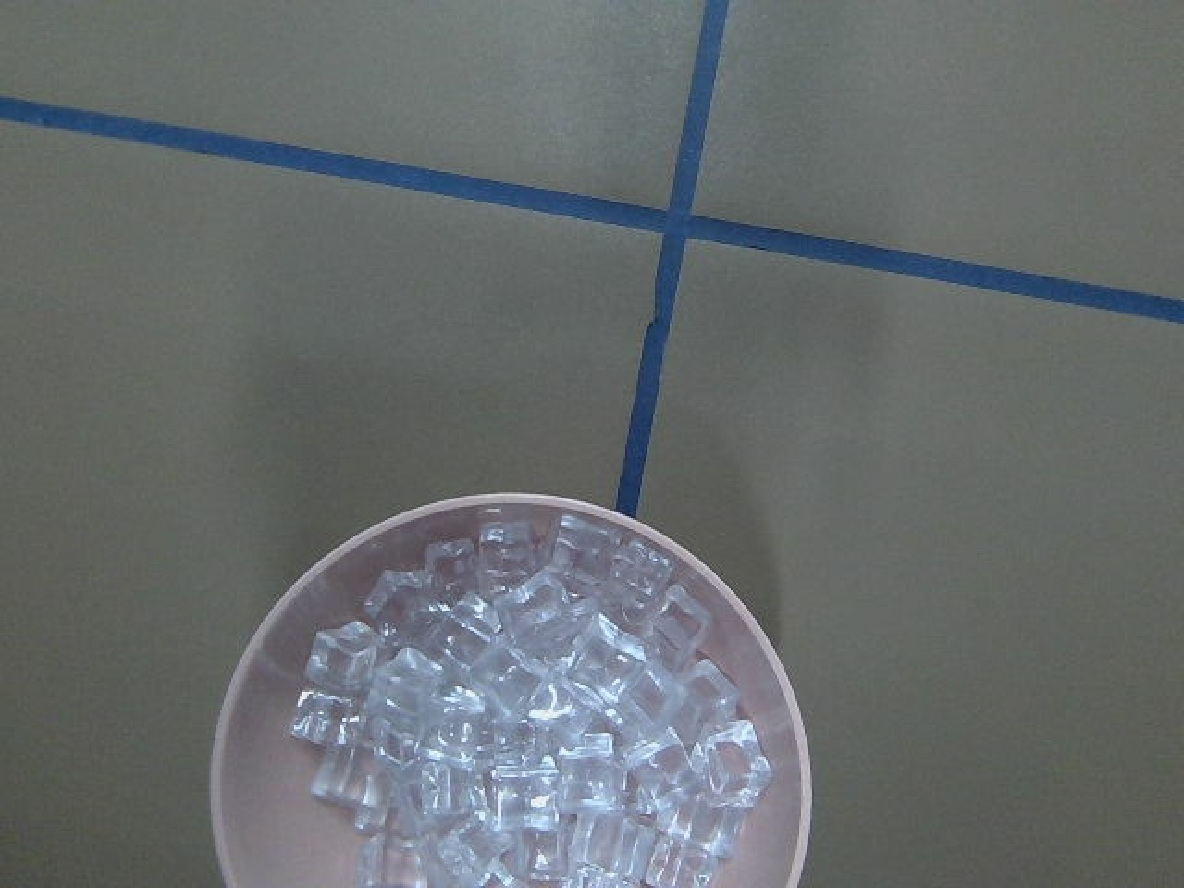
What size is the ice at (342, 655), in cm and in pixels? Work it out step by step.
Physical size ≈ 2.7 cm
Edge pixels: (332, 691), (353, 622)
Size in pixels = √((353 − 332)² + (691 − 622)²) = 72 px
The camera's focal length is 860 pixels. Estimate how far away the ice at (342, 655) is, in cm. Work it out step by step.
Distance from the camera = focal length × physical size ÷ size in pixels = 860 × 2.7 ÷ 72 = 32.2 cm
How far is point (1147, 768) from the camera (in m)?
0.380
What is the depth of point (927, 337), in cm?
38.1
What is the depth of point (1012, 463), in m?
0.381
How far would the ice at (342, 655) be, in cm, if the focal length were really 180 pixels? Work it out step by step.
Distance from the camera = focal length × physical size ÷ size in pixels = 180 × 2.7 ÷ 72 = 6.8 cm
